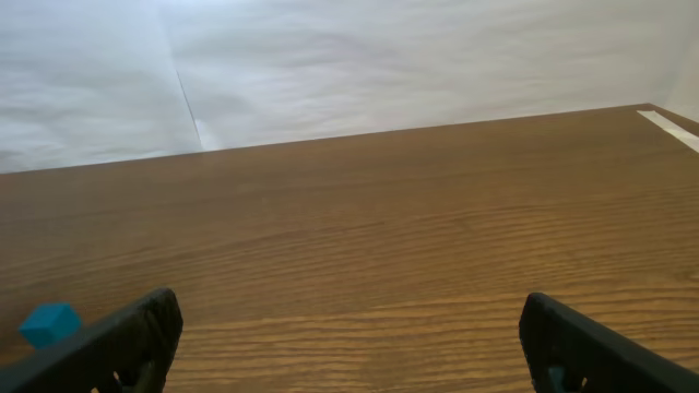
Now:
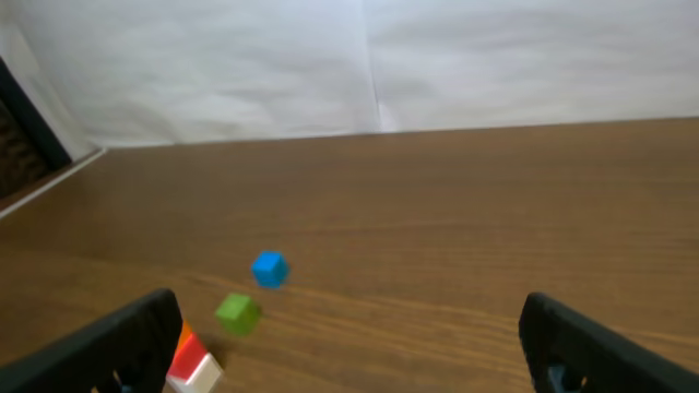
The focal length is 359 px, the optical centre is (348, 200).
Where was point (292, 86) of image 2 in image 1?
[86, 104]
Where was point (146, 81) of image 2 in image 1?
out of view
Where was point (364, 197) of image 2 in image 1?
[181, 220]
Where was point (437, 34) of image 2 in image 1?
[245, 50]
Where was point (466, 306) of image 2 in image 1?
[287, 313]
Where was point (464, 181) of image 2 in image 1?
[285, 192]
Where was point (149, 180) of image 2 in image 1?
out of view
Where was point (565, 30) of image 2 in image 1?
[357, 51]
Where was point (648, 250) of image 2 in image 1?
[432, 232]
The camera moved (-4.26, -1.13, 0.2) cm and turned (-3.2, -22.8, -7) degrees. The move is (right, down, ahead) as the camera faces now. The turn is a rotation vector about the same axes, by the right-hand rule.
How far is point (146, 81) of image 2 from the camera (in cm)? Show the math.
In image 1: out of view, so can't triangulate
Depth by eye ≈ 79.7 cm
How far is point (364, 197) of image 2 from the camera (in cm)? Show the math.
In image 1: (181, 220)
Lens distortion: small
Without the rotation = (181, 220) rotated by (3.2, 22.8, 7) degrees = (334, 189)
Shift in x = 334 - 364 = -30 px
Pixels from centre = 334 - 348 = -14 px
Depth = (focal length × move right - pixels from centre × move ahead) / shift = (359 × (-4.26) - (-14) × 0.2) / (-30) = (-1529.34 - (-2.8)) / (-30) = -1526.54 / (-30) = 50.9 cm
